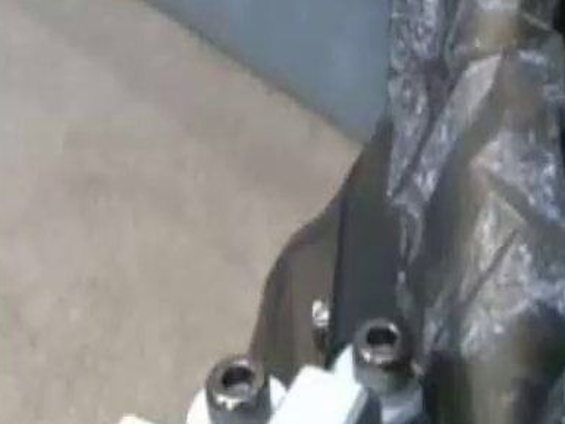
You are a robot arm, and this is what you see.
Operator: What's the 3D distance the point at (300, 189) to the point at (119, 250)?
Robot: Close to 179 mm.
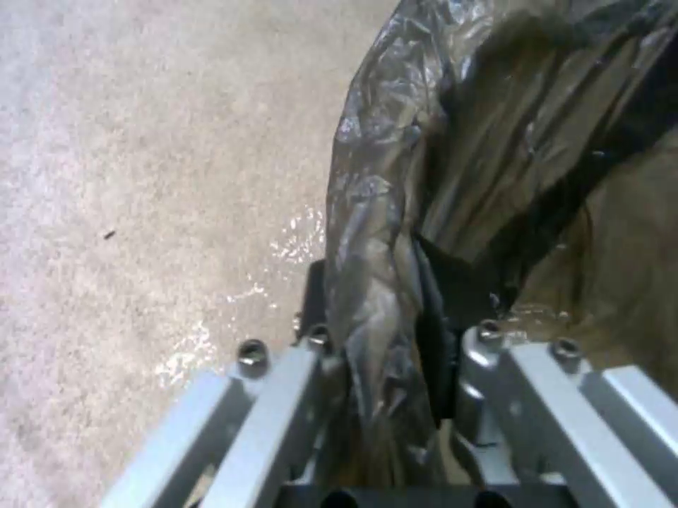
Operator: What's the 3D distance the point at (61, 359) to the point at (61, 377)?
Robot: Close to 13 mm.
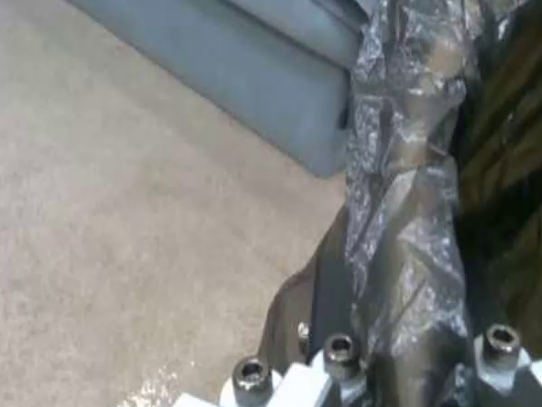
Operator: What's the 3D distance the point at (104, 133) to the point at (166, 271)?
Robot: Close to 284 mm.
